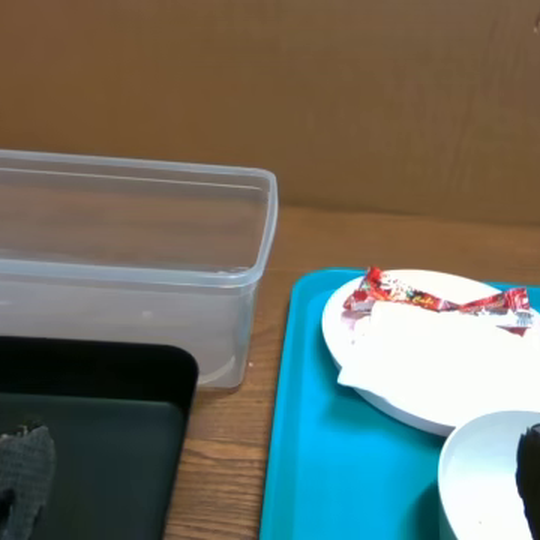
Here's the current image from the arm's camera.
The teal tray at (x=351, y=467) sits two hundred eleven millimetres from the gripper's fingertips.
